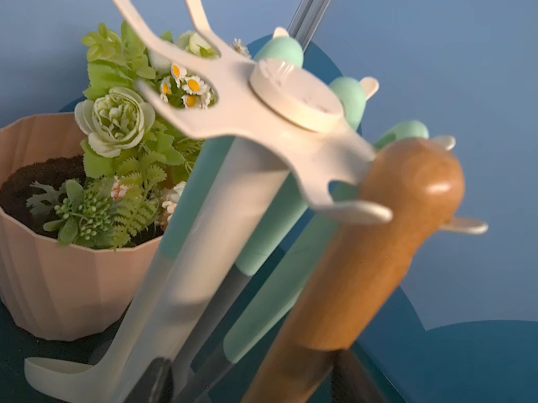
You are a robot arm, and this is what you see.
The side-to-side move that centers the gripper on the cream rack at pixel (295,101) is 0.4 inches to the right.
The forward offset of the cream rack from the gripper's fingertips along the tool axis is 1.0 inches.
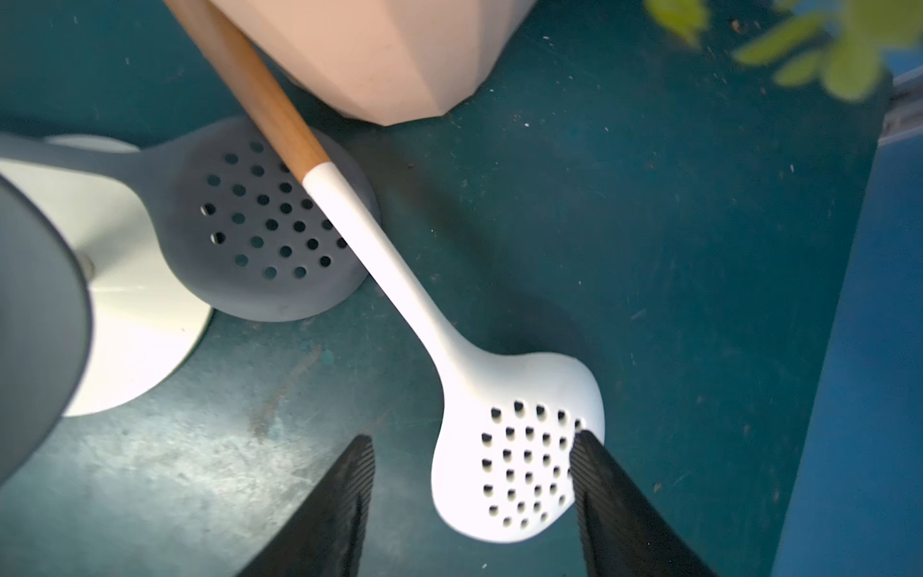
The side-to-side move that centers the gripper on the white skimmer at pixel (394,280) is 1.3 inches to the left.
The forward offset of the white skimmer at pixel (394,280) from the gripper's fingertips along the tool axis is 2.3 inches.
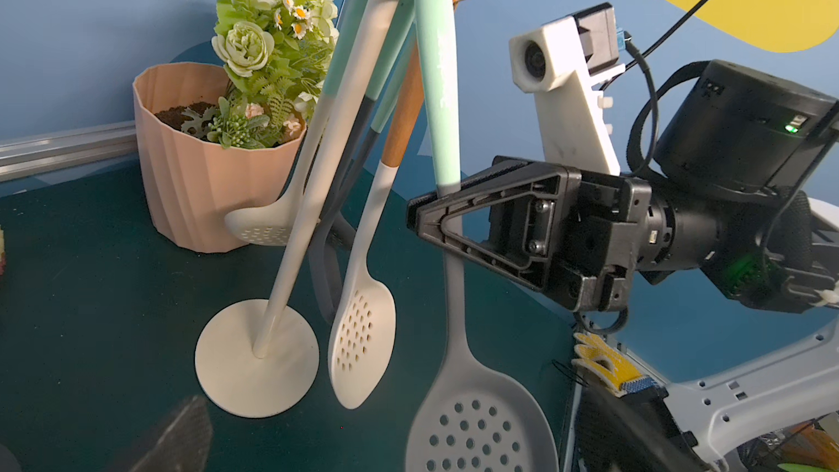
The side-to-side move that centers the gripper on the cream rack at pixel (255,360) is 5.9 inches to the left.
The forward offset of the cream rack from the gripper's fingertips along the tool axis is 9.1 inches.
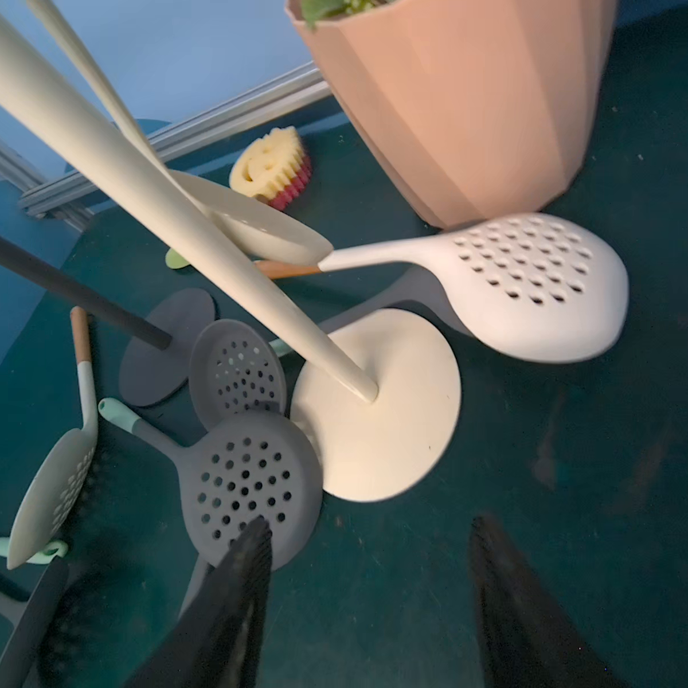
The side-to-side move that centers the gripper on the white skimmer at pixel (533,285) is 3.9 inches to the right.
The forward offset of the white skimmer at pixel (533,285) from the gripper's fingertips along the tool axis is 6.0 inches.
